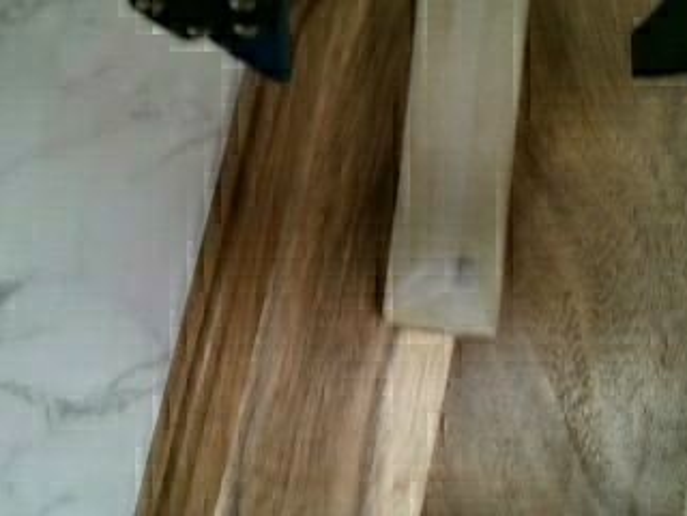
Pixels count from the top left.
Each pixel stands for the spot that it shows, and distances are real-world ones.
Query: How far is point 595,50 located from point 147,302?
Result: I get 17.8 cm.
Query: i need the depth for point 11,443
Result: Looks like 25.0 cm.
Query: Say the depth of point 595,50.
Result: Looks like 21.4 cm.
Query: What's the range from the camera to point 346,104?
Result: Maybe 22.7 cm.
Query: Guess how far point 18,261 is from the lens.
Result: It's roughly 25.8 cm from the lens.
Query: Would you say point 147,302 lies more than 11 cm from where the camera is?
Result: Yes.
